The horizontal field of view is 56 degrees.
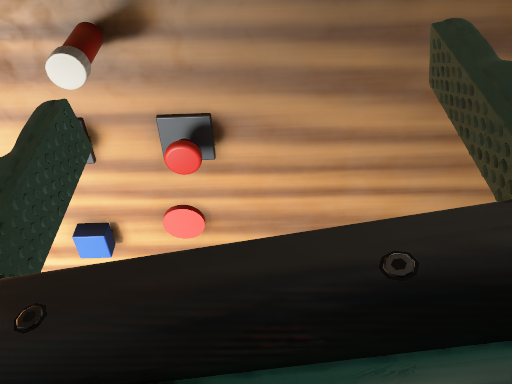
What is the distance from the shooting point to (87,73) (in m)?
0.409

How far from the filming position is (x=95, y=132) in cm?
53.4

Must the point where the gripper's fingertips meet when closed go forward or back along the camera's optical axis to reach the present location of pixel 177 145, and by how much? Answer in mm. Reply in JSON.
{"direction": "forward", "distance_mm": 344}

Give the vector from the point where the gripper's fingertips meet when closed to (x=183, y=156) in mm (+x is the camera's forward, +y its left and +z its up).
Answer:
(351, 73, 5)

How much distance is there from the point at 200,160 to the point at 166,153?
3.6 cm

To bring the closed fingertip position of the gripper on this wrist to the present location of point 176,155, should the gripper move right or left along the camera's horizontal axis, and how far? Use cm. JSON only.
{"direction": "left", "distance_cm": 8.0}

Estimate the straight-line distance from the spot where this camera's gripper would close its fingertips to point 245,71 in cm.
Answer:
35.0

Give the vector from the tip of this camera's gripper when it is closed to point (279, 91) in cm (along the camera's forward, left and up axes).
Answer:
(35.4, -2.8, 7.4)

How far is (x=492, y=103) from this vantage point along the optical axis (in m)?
0.102

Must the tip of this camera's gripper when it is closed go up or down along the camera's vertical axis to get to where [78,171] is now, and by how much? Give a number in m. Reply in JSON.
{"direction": "down", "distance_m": 0.025}

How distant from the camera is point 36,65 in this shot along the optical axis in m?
0.481

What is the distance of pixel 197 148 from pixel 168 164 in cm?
3.6

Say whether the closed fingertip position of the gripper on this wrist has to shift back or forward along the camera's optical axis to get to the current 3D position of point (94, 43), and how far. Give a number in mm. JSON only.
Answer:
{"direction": "forward", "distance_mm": 289}

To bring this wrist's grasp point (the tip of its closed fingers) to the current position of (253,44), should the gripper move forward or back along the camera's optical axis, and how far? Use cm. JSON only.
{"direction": "forward", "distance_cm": 32.0}

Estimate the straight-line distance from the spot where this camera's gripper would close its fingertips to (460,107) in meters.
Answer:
0.063

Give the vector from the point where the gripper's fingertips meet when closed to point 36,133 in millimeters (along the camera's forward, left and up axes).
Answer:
(-14, 59, -15)

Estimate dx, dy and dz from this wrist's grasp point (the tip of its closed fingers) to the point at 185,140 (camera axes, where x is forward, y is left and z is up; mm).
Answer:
(368, 73, 24)

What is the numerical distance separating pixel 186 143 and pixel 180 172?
3.6 cm

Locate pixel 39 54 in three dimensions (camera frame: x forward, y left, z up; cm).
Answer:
(47.4, 21.4, 13.6)

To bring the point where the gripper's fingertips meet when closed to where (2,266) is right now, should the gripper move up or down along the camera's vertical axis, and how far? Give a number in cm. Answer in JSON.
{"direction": "down", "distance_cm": 4.8}
